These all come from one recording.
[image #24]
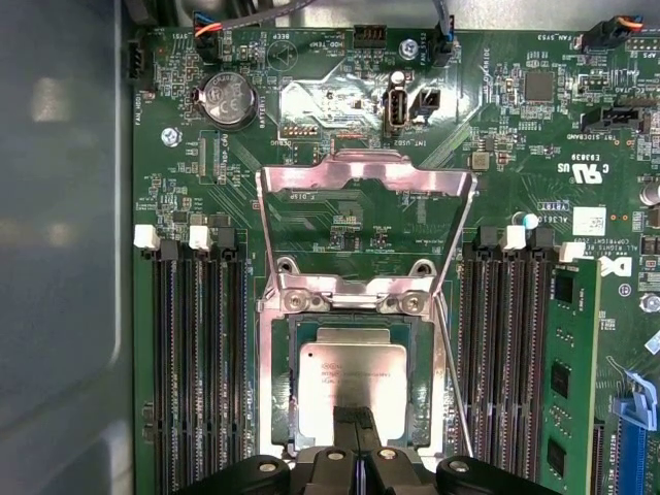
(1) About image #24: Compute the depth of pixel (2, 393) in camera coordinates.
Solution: Pixel (2, 393) sits about 10.7 centimetres away.
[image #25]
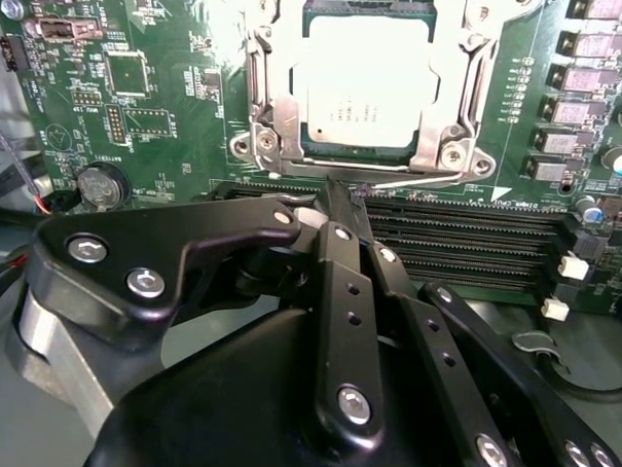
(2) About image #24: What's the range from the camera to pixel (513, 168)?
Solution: Approximately 16.1 centimetres.
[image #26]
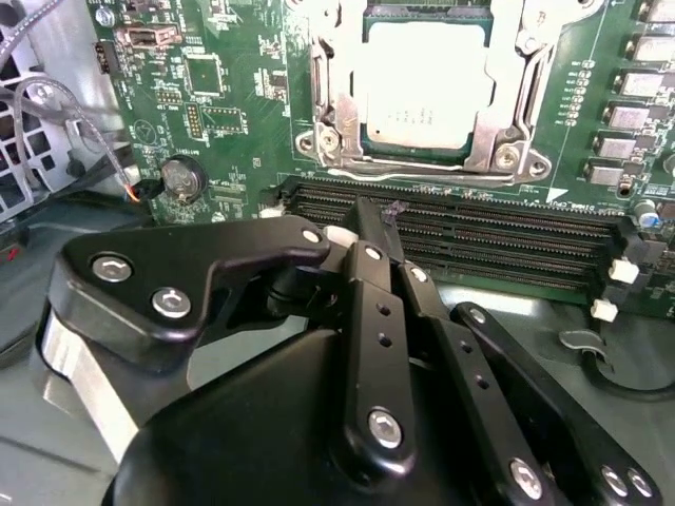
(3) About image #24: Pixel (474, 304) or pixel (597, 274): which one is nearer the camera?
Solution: It's pixel (597, 274).
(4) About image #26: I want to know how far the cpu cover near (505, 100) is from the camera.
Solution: The camera is 14.3 centimetres from the cpu cover near (505, 100).
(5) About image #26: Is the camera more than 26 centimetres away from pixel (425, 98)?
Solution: No
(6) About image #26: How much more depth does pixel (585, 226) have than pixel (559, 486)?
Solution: 8.1 centimetres farther.
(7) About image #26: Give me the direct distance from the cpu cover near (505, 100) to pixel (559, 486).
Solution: About 11.7 centimetres, straight-line.
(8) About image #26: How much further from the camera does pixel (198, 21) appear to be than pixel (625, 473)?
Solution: About 8.5 centimetres further away.
